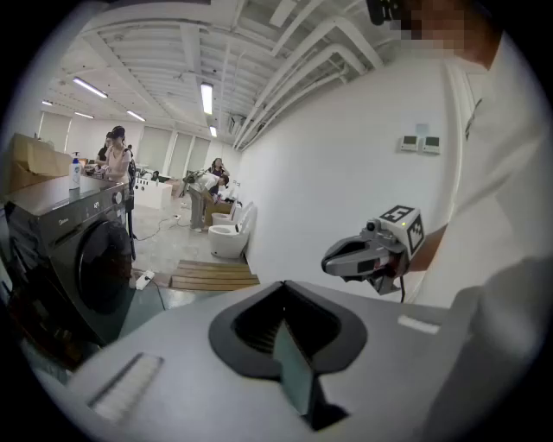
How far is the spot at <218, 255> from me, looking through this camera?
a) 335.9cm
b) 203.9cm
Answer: b
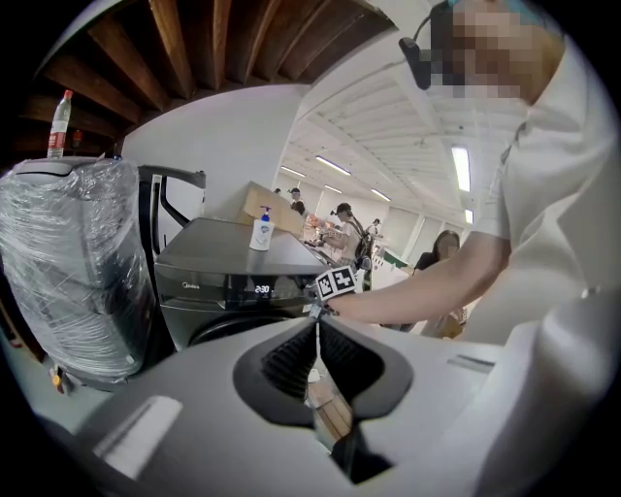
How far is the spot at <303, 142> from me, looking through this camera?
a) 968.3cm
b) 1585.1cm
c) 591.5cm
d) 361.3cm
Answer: d
